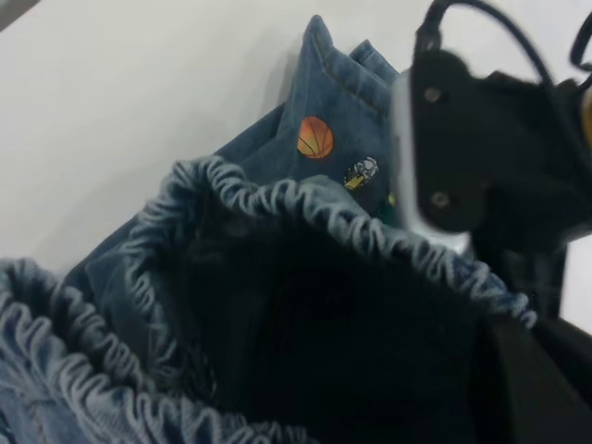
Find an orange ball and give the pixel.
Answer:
(316,138)

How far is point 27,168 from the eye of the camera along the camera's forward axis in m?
0.32

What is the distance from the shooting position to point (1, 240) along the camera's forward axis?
30.1 cm

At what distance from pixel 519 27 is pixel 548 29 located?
25 mm

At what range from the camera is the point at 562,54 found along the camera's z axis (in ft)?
1.38

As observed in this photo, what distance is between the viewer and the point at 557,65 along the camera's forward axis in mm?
418

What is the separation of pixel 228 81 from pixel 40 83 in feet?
0.36

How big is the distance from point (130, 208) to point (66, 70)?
9.2cm

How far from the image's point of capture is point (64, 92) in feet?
1.09

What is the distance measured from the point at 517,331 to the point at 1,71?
0.32m

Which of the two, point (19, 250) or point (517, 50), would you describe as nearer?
point (19, 250)

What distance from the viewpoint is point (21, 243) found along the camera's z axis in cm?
30.5

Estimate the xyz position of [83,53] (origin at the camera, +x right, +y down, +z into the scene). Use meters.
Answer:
(-0.130, -0.105, 0.341)

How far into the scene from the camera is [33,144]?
31.9cm

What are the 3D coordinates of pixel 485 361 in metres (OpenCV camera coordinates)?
(0.034, 0.025, 0.107)

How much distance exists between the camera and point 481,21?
0.42 metres
